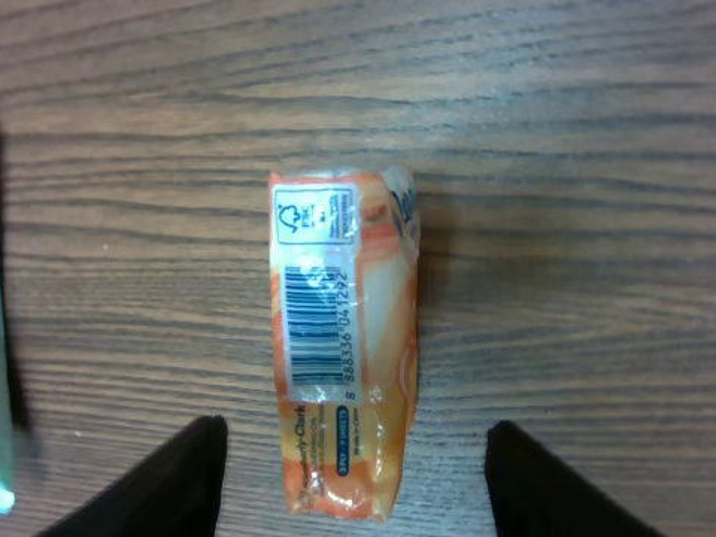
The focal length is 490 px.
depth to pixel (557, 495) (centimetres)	6.4
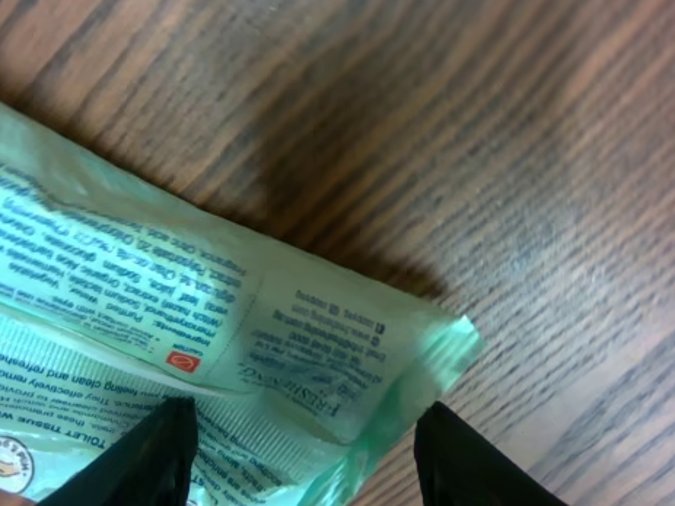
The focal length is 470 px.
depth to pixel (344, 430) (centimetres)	9.4
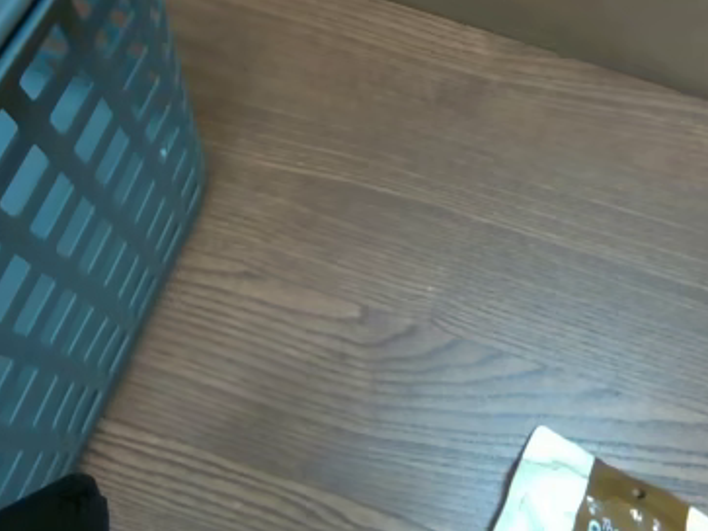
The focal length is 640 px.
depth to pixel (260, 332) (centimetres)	43.6
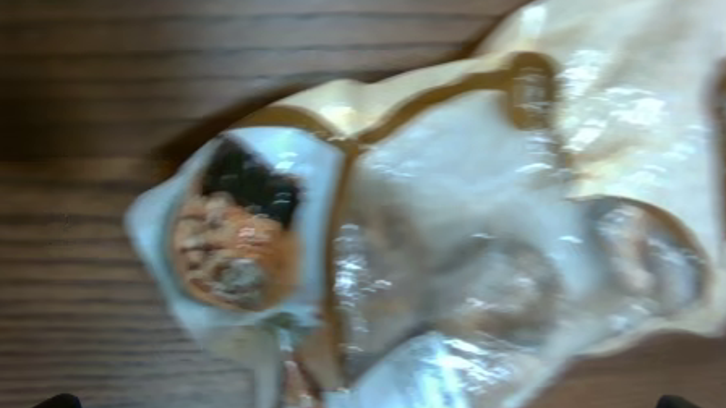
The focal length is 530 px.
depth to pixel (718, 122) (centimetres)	17.2
